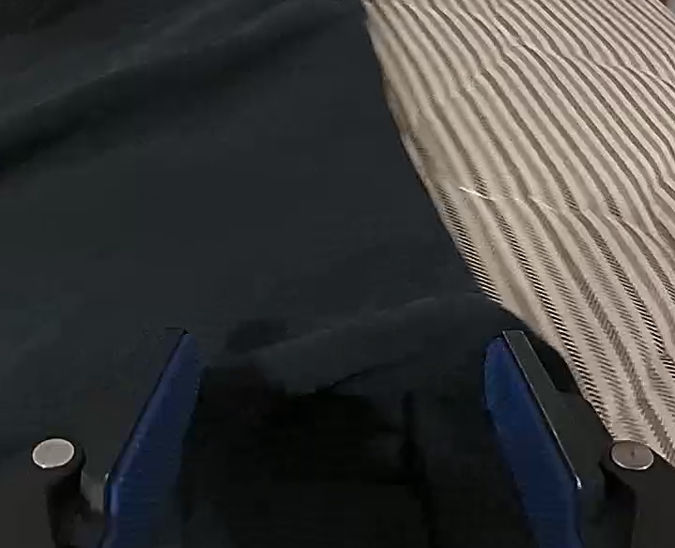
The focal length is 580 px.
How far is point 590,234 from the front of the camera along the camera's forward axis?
0.191 meters

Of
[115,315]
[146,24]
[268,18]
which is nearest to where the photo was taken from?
[115,315]

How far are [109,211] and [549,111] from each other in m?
0.180

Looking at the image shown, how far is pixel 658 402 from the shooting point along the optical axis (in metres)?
0.154

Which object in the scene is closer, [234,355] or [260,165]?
[234,355]

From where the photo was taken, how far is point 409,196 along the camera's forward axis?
17.7 cm

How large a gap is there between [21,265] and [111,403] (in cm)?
9.7

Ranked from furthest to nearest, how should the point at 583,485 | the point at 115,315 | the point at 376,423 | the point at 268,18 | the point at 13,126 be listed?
1. the point at 268,18
2. the point at 13,126
3. the point at 115,315
4. the point at 376,423
5. the point at 583,485

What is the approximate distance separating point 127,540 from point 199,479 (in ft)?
0.182

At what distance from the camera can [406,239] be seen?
0.547ft

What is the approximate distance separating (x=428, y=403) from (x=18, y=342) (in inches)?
4.46

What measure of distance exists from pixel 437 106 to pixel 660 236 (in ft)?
0.346

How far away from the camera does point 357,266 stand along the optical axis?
16.2 cm

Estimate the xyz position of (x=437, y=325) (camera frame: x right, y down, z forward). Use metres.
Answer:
(0.023, 0.012, 0.135)

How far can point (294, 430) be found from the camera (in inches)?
5.22

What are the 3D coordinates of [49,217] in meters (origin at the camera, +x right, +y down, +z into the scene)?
(-0.095, -0.016, 0.173)

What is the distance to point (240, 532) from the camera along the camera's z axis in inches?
4.82

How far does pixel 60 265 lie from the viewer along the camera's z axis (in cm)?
16.3

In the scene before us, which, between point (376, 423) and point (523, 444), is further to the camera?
point (376, 423)

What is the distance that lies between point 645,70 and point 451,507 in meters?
0.236

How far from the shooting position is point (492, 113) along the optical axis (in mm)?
229

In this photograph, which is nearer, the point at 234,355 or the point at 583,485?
the point at 583,485

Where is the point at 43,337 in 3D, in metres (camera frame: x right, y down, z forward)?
(-0.083, 0.021, 0.149)
